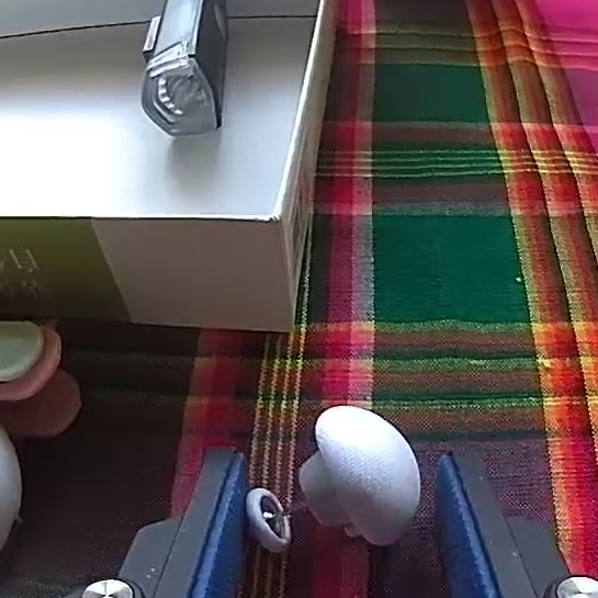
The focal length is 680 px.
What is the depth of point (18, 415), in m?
0.127
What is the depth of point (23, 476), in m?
0.130
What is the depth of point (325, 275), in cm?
16.2
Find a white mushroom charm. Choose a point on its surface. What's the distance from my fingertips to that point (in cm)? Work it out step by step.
Where the fingertips would meet: pixel (340, 483), depth ~ 12.9 cm
White mushroom charm: pixel (358, 473), depth ~ 10.6 cm
Ahead = object depth - fingertip depth = 10.6 - 12.9 = -2.3 cm
Right of the fingertips ~ 0.3 cm
Down from the fingertips ~ -0.8 cm
Straight-line distance = sqrt(ahead**2 + right**2 + down**2) = sqrt((-2.3)**2 + 0.3**2 + (-0.8)**2) = 2.5 cm
